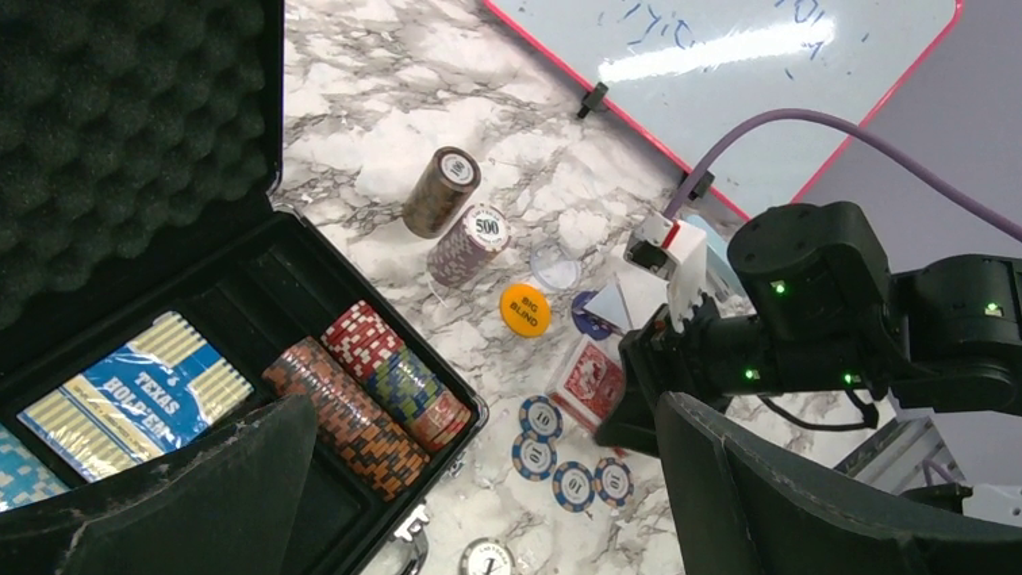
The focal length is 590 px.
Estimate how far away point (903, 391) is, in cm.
32.4
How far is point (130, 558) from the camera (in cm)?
7.6
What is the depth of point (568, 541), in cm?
44.9
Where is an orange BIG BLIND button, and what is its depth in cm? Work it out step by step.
Position in the image: (525, 307)
Opposite edges: (525, 284), (525, 336)
Size in the image = 336 - 284 = 52 px
Real size ≈ 4.7 cm
Distance = focal length × real size / size in the image = 590 × 4.7 / 52 = 53.3 cm
